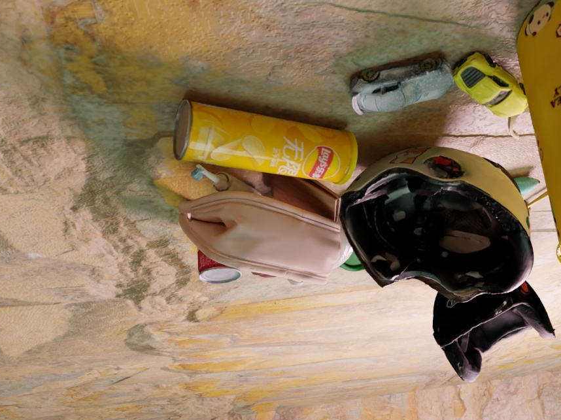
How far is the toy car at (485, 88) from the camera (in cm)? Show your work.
Edge pixels: (460, 61), (523, 112)
Actual size across the line of sight ≈ 9.6 cm
Apparent size = √((523 - 460)² + (112 - 61)²) = 81 px
Focal length ≈ 600 px
Depth = focal length · actual size / apparent size = 600 · 9.6 / 81 = 71.1 cm
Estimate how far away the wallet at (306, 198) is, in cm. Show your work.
Edge pixels: (266, 178), (337, 206)
Actual size across the line of sight ≈ 10.7 cm
Apparent size = √((337 - 266)² + (206 - 178)²) = 76 px
Depth = focal length · actual size / apparent size = 600 · 10.7 / 76 = 84.5 cm
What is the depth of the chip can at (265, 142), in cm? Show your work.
Edge pixels: (174, 127), (357, 162)
Actual size across the line of sight ≈ 22.5 cm
Apparent size = √((357 - 174)² + (162 - 127)²) = 186 px
Depth = focal length · actual size / apparent size = 600 · 22.5 / 186 = 72.6 cm
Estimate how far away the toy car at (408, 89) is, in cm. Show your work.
Edge pixels: (351, 95), (452, 76)
Actual size across the line of sight ≈ 11.9 cm
Apparent size = √((452 - 351)² + (95 - 76)²) = 103 px
Depth = focal length · actual size / apparent size = 600 · 11.9 / 103 = 69.3 cm
